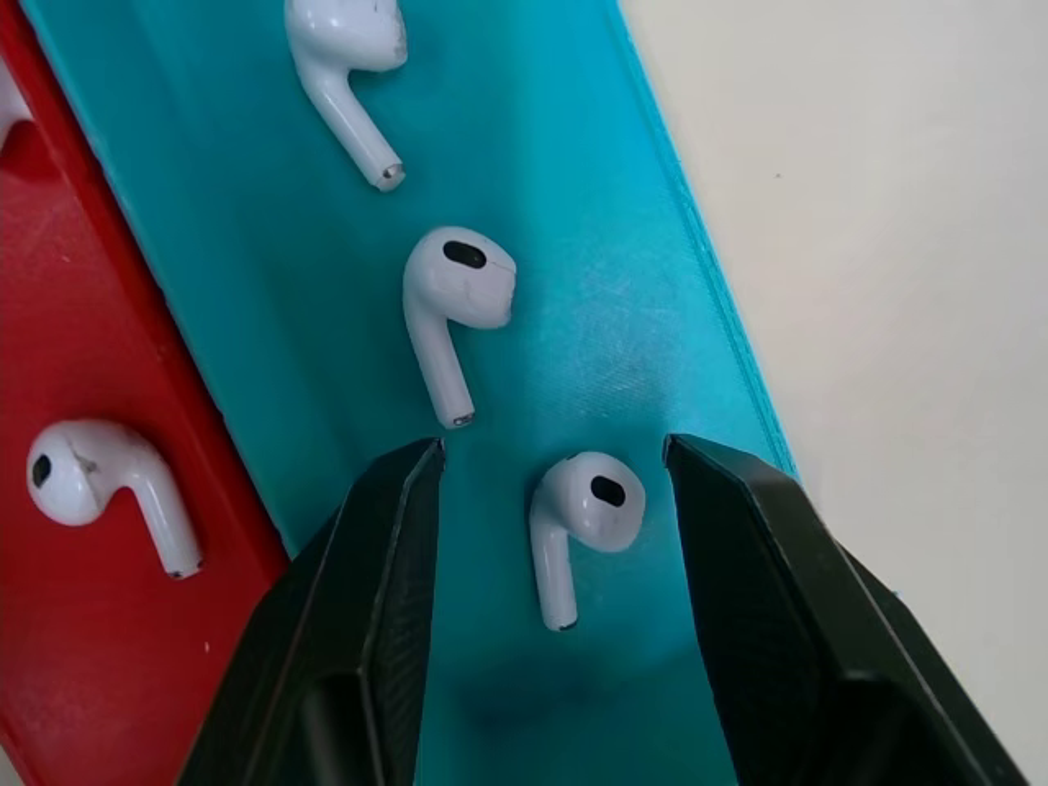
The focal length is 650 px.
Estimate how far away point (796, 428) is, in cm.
11.9
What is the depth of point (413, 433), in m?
0.106
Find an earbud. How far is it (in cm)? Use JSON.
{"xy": [582, 521], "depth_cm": 10.1}
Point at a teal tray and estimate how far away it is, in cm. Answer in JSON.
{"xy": [541, 197], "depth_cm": 10.8}
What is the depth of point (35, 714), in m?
0.114
